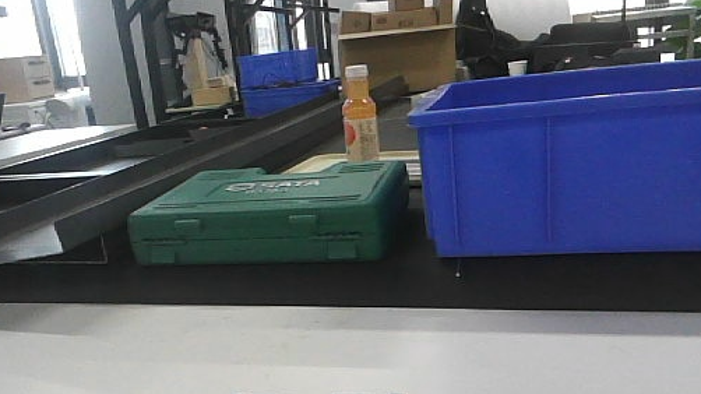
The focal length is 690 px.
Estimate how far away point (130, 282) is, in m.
0.930
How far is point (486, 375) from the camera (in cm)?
62.6
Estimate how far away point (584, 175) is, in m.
0.736
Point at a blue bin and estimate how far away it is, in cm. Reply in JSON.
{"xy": [631, 157], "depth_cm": 71.7}
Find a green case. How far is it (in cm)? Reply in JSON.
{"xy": [250, 215], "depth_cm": 86.4}
